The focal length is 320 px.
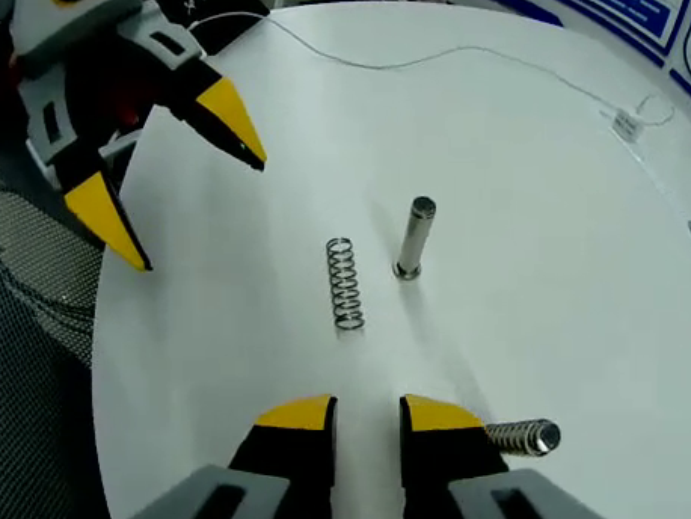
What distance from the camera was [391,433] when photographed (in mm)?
142

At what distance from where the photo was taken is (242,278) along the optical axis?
189 millimetres

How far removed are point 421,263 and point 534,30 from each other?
72.4 cm

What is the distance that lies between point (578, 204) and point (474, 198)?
0.104 metres

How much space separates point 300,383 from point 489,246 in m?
0.146

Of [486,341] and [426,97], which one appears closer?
[486,341]

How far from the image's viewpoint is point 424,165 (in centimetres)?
23.7

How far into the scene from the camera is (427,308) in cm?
17.7

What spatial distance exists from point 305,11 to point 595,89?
1.833ft

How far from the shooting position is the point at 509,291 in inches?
7.08

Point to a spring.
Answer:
(344, 282)

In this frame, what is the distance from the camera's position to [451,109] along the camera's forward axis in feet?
0.922

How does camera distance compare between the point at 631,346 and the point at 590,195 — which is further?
the point at 590,195

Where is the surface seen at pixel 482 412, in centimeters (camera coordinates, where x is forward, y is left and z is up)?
(14.4, -7.1, -8.2)

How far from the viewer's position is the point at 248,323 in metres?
0.174

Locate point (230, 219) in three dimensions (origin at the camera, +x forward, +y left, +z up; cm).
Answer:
(21.3, 8.1, 2.7)

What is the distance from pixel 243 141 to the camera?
0.133 m

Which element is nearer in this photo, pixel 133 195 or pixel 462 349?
pixel 462 349
